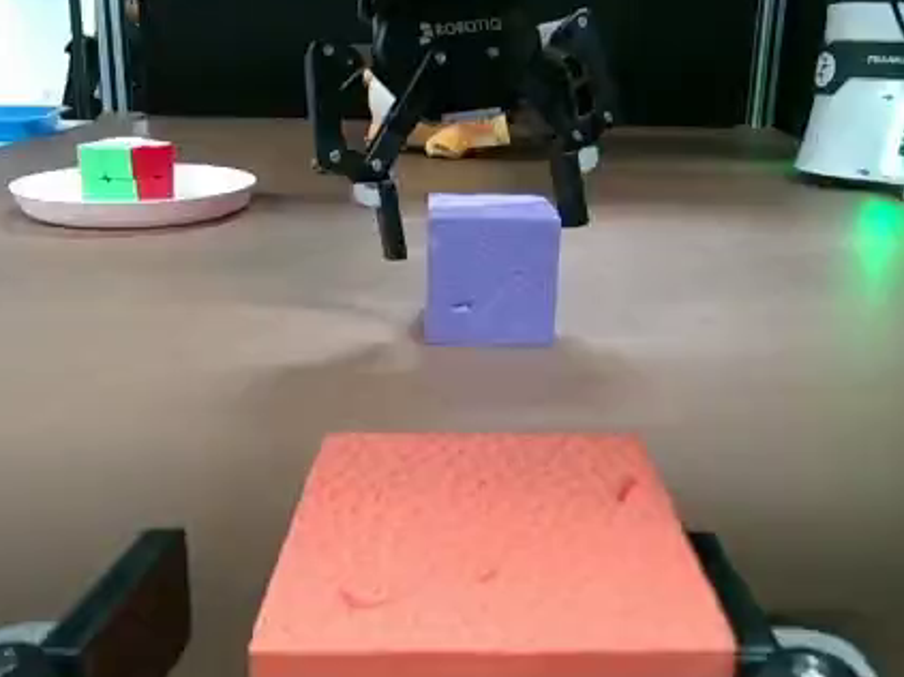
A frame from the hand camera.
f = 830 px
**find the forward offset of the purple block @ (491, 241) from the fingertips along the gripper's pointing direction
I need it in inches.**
8.7 inches along the approach axis.

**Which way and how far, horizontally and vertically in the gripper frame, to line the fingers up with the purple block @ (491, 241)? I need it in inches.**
It's 0.4 inches right and 1.5 inches up.

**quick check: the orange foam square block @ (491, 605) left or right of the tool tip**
The answer is right.

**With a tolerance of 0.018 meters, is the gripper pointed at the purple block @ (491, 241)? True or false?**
False

